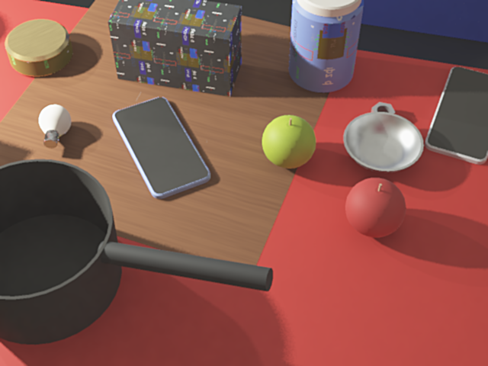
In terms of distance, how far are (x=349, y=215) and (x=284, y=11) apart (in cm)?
154.5

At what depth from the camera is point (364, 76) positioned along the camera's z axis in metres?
1.023

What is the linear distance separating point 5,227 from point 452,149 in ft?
1.755

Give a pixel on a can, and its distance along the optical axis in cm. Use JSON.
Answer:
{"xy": [39, 47], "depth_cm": 100.6}

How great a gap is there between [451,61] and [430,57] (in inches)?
2.35

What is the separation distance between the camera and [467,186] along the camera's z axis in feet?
2.967

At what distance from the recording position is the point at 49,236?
853mm

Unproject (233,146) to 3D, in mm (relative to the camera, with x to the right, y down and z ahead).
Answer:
(-13, -45, 943)

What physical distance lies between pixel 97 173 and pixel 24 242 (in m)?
0.125

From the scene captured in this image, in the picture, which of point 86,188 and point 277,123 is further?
point 277,123

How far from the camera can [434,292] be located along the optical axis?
0.813 metres

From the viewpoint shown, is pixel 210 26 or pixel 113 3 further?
pixel 113 3

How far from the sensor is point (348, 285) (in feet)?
2.686

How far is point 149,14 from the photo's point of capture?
0.950 meters

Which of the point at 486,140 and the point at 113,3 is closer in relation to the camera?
the point at 486,140

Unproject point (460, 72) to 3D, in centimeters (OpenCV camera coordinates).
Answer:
(28.9, -14.8, 101.6)

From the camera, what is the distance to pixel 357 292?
0.813 meters

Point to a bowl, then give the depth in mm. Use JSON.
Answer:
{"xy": [383, 142], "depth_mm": 943}

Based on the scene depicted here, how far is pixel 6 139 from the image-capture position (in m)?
0.951
